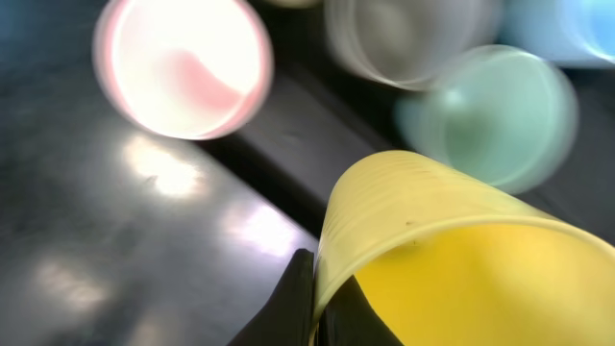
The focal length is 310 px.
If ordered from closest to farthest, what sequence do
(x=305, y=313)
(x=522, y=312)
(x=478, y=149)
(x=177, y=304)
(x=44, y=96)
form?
(x=305, y=313) < (x=522, y=312) < (x=478, y=149) < (x=44, y=96) < (x=177, y=304)

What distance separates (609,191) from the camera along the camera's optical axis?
287mm

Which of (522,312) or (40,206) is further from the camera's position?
(40,206)

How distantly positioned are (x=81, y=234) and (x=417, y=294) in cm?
26.2

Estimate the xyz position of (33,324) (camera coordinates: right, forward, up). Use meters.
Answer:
(-0.233, 0.268, -0.131)

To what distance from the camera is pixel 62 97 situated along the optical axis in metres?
0.229

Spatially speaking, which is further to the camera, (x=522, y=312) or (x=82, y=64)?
(x=82, y=64)

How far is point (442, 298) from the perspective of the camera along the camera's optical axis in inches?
4.90

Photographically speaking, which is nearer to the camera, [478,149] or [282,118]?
[478,149]

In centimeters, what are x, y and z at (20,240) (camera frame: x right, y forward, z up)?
(-22.9, 25.1, -5.5)

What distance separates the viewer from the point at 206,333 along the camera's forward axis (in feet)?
0.929

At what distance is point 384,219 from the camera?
0.270 feet

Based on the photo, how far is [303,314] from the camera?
0.065 m

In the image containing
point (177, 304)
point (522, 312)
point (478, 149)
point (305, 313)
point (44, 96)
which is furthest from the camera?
point (177, 304)

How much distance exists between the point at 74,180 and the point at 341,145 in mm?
214

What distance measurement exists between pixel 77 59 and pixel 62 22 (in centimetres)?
2.5

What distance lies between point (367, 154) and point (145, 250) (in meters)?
0.203

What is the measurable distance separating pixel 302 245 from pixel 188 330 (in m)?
0.131

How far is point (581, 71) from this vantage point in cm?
25.7

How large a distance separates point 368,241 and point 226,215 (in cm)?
20.2

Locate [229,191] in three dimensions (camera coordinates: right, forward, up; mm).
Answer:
(-60, 256, -15)

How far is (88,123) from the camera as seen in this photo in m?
0.235

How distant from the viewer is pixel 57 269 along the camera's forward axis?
0.259 m
